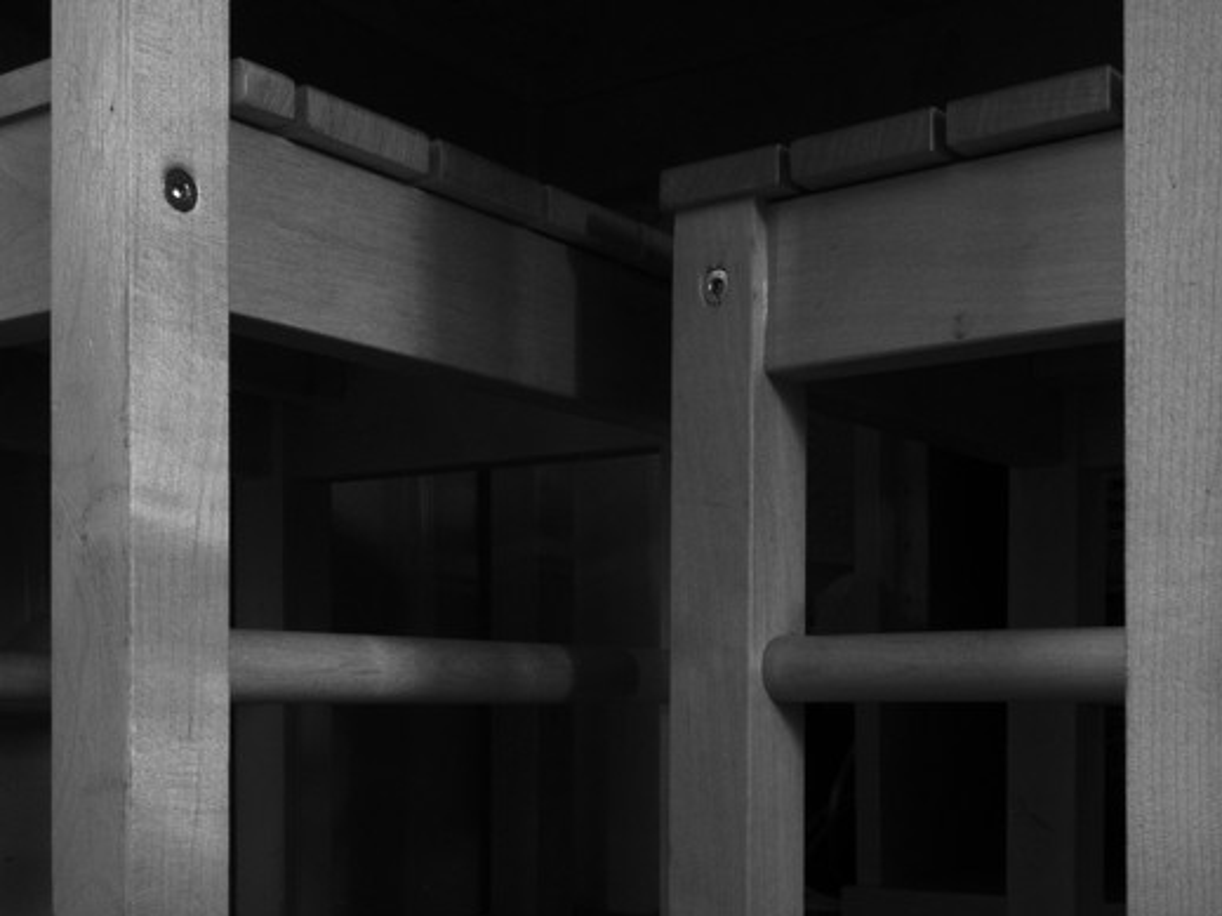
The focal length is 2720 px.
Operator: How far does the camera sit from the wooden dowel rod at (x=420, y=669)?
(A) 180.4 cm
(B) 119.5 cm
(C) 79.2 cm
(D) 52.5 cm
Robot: B
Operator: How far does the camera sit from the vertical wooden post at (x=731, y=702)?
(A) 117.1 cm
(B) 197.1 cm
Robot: A
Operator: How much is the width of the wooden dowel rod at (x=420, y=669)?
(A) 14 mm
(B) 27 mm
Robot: B
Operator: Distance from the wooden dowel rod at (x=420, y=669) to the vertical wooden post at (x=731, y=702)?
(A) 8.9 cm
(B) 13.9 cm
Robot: B
